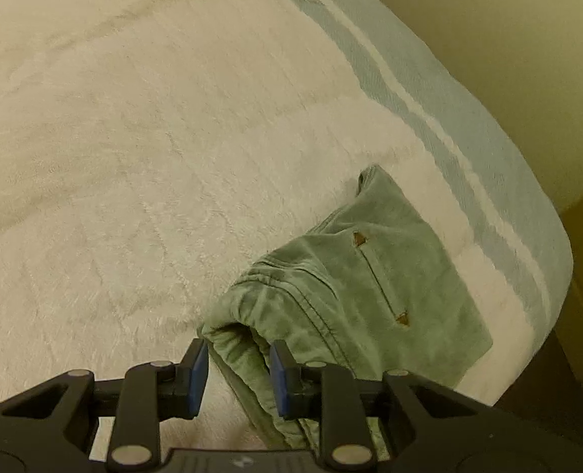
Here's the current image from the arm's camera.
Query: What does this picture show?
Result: A green piece of clothing lies on a pale, padded surface with a grey-green striped edge, with black gripper parts in the foreground.
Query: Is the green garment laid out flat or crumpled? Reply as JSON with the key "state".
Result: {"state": "crumpled"}
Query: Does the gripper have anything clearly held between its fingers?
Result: No, nothing is clearly held between its fingers.
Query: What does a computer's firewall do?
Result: It monitors network traffic and blocks connections that its rules don't allow.
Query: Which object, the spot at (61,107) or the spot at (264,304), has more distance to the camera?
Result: spot at (61,107)
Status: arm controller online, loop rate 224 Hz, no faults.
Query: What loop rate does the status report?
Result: 224 Hz
